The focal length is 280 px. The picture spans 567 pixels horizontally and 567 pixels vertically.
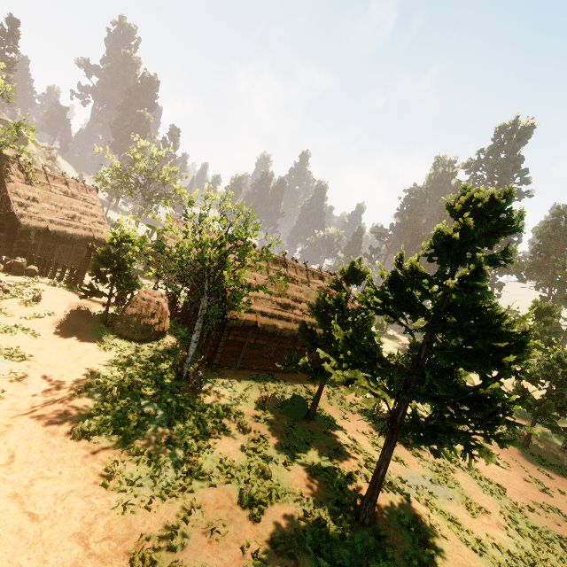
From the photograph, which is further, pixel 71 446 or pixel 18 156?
pixel 18 156

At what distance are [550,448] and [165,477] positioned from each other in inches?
1334

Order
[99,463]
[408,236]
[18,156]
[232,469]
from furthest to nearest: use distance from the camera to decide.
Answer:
[408,236], [18,156], [232,469], [99,463]

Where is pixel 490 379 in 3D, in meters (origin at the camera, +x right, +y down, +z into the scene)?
(5.52, 2.57, 7.57)

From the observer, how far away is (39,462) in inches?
334

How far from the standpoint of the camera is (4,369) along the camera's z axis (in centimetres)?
1164

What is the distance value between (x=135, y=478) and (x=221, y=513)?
292 centimetres

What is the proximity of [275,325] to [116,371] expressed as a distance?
362 inches

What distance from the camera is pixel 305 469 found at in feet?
37.3

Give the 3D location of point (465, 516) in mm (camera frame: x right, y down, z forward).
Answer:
(8103, 10350, 12617)

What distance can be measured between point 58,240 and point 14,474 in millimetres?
22673

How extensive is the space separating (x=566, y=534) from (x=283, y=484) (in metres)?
15.3

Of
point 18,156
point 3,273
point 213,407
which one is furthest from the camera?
point 18,156

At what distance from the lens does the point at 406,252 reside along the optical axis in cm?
7294

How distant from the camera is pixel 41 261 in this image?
2420 cm

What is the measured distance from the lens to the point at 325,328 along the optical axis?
15.9 meters

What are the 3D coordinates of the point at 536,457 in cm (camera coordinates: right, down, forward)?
(2010, 1384, 2253)

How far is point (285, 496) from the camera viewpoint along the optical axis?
9797mm

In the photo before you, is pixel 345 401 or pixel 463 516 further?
pixel 345 401

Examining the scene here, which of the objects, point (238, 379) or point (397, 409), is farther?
point (238, 379)

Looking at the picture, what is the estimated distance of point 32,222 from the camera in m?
22.4

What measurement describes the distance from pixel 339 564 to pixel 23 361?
14.6 metres

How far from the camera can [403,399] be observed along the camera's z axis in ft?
28.2
